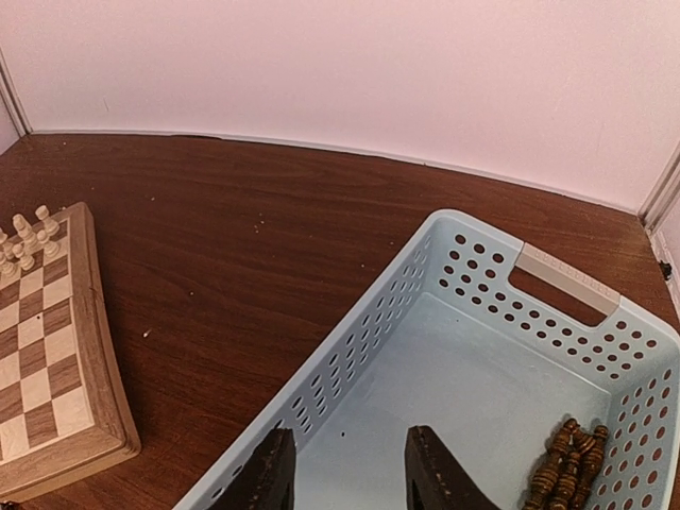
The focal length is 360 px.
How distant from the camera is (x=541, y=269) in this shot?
0.697 feet

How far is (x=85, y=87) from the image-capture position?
46.4 centimetres

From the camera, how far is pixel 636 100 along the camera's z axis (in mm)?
312

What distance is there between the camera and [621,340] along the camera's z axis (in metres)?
0.197

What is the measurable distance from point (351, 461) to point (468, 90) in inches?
15.39

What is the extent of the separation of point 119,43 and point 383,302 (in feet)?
1.735

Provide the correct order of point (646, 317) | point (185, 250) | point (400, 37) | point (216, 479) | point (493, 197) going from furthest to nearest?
point (493, 197) > point (400, 37) > point (185, 250) > point (646, 317) > point (216, 479)

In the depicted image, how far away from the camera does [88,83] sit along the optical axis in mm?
458

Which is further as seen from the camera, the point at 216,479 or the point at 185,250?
the point at 185,250

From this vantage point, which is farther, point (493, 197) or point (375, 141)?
point (375, 141)

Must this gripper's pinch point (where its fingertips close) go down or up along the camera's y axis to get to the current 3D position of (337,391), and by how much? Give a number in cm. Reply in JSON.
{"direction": "down", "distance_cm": 3.4}

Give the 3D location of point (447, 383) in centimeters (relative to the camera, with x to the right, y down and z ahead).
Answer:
(7.3, 9.4, 23.9)

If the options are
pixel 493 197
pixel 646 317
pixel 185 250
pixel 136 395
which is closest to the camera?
pixel 646 317

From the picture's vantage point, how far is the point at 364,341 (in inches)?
8.45

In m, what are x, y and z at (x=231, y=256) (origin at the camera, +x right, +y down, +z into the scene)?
(-0.103, 0.004, 0.316)

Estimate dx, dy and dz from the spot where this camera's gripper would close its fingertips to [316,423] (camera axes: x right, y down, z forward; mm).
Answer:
(-20, 51, 113)

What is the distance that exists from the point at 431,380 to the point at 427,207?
7.49 inches

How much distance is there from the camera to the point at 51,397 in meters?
0.187

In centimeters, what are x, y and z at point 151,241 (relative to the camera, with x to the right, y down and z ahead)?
(-19.4, -1.0, 32.6)

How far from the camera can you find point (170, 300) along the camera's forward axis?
281 mm

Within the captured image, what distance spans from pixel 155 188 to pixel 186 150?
8.2 centimetres

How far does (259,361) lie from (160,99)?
17.21 inches

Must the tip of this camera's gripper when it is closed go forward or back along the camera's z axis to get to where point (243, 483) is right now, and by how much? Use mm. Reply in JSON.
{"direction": "back", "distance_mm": 29}

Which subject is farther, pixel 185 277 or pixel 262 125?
pixel 262 125

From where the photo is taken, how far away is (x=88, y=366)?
0.208m

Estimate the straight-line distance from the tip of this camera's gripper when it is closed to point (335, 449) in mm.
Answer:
136

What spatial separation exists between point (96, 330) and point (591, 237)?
0.499 metres
